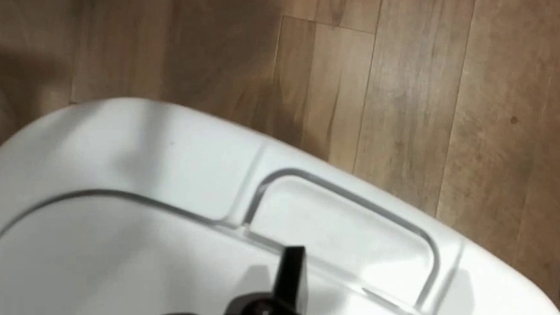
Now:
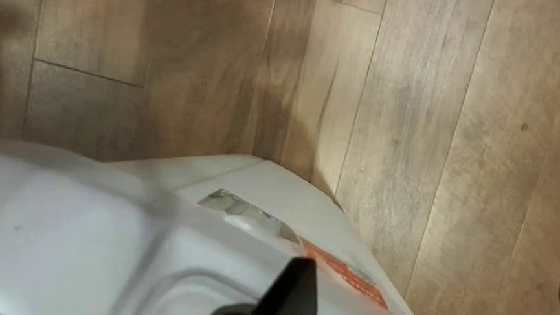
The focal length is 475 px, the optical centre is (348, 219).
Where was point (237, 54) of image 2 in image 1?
[250, 80]
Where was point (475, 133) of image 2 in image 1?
[470, 130]
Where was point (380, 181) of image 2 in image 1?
[389, 182]
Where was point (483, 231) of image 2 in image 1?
[488, 219]
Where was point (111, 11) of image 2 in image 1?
[136, 54]
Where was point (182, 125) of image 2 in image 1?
hidden
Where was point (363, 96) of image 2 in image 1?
[365, 106]
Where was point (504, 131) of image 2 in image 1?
[496, 125]
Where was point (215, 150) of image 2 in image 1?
hidden
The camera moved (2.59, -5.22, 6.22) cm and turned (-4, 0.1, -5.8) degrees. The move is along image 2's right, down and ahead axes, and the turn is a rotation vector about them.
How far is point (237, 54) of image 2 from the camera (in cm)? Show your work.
Same point in image 1: (250, 80)
Lens distortion: small
Corrected for the turn = (250, 80) rotated by (4, -0.1, 5.8) degrees = (263, 34)
Shift in x = 263 - 237 = 26 px
Pixels from centre = 263 - 348 = -85 px
Depth = (focal length * move right - pixels from centre * move ahead) / shift = (475 * 2.59 - (-85) * 6.22) / 26 = (1230.25 - (-528.7)) / 26 = 1758.95 / 26 = 67.7 cm
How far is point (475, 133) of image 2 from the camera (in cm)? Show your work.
Same point in image 1: (470, 130)
Lens distortion: small
Corrected for the turn = (470, 130) rotated by (4, -0.1, 5.8) degrees = (481, 108)
Shift in y = 108 - 133 = -25 px
Pixels from centre = 108 - 219 = -111 px
Depth = (focal length * move down - pixels from centre * move ahead) / shift = (475 * (-5.22) - (-111) * 6.22) / (-25) = (-2479.5 - (-690.42)) / (-25) = -1789.08 / (-25) = 71.6 cm
